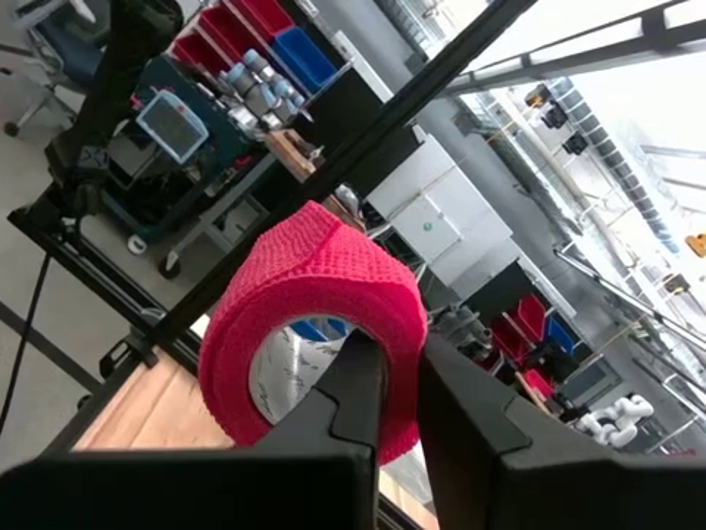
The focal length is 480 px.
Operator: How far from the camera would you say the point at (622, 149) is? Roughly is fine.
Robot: 13 ft
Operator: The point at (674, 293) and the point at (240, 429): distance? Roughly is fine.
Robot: 18 ft
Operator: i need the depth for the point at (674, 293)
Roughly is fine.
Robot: 15 ft
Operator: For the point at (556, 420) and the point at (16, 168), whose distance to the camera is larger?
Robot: the point at (16, 168)
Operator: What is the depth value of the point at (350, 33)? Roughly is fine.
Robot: 16 ft
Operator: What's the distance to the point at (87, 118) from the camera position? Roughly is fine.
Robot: 2 ft
